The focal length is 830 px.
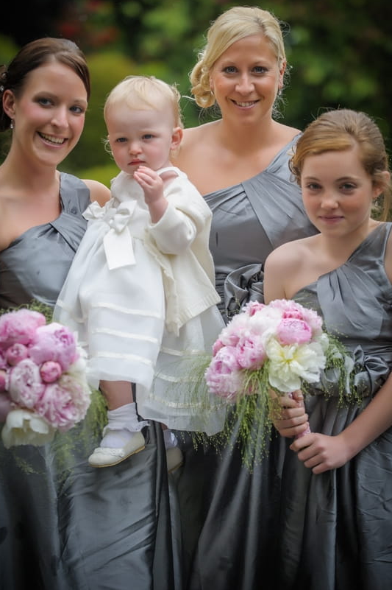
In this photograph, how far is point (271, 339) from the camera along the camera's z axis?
2380 mm

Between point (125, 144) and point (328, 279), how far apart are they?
2.63 ft

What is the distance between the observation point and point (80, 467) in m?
2.64

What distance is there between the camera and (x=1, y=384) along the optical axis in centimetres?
229

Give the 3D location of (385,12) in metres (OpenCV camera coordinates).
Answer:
(0.95, -1.42, 4.16)

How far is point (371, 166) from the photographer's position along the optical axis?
2591 mm

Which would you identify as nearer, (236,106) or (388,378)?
(388,378)

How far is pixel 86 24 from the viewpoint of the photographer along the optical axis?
4065 millimetres

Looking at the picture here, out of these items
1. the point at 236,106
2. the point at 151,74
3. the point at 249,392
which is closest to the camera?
the point at 249,392

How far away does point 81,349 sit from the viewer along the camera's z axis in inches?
94.3

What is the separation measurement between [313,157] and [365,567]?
126cm

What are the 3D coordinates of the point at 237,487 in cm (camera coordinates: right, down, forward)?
(14, 64, 275)

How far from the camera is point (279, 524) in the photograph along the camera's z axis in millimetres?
2703

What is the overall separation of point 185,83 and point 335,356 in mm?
2240

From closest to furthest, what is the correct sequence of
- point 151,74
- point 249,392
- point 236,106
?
1. point 249,392
2. point 236,106
3. point 151,74

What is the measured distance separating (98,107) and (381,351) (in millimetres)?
2452

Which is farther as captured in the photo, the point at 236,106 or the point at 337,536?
the point at 236,106

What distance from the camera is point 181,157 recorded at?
3.23m

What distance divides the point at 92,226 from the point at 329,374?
3.05 feet

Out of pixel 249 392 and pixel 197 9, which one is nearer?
pixel 249 392

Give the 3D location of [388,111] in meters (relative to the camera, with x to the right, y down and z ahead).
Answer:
(0.98, -0.93, 4.20)

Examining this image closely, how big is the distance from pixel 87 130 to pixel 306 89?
3.80ft

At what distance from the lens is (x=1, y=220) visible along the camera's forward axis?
278 centimetres
